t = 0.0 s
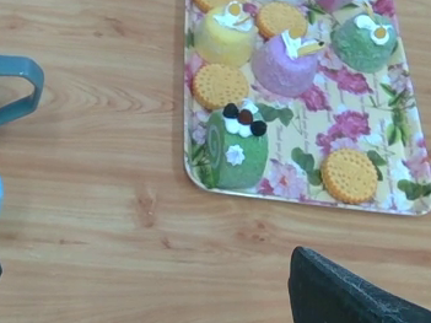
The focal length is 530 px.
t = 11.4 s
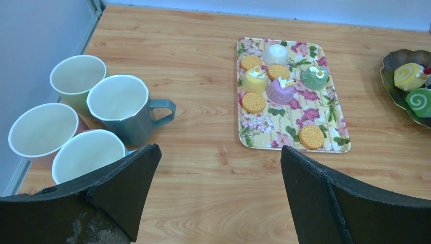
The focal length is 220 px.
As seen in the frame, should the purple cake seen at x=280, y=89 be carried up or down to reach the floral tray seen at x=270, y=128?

Down

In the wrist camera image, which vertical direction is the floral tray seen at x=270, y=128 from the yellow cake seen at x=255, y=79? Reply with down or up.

Down

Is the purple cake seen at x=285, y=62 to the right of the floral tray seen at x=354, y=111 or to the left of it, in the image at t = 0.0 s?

Left

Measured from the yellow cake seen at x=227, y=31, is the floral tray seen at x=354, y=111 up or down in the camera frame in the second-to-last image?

Down

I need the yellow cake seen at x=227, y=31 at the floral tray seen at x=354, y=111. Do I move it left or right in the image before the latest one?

Right

